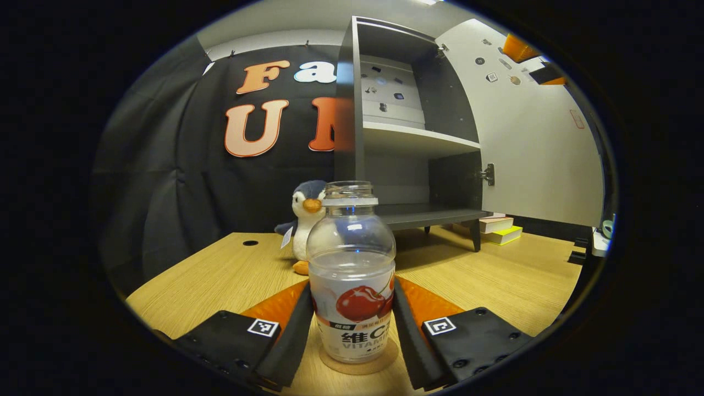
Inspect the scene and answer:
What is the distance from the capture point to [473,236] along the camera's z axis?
1.225 feet

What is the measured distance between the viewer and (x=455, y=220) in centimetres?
32.8

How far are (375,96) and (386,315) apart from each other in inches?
28.54

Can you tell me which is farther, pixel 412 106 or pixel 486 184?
pixel 412 106

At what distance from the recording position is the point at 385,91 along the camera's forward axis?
0.57m

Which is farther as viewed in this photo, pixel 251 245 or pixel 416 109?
pixel 416 109

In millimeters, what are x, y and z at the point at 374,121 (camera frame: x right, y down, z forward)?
(86, -320, 564)

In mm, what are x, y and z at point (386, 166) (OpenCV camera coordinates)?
(122, -129, 566)

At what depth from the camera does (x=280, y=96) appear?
2.082ft

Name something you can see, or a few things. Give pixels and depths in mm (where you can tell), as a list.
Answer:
- round cork coaster [360, 366]
- wooden table [220, 275]: 275 mm
- plush penguin [305, 220]: 353 mm
- grey cabinet [407, 140]: 351 mm

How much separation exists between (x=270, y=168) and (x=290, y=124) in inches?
8.81

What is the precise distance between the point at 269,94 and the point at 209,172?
49.5 centimetres

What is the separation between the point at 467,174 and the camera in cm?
41.8

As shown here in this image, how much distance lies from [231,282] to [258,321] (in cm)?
29.8

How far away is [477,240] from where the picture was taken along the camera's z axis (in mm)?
369

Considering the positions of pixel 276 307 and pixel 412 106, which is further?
pixel 412 106

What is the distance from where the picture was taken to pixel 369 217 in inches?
4.31

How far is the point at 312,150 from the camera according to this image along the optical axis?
2.189 ft
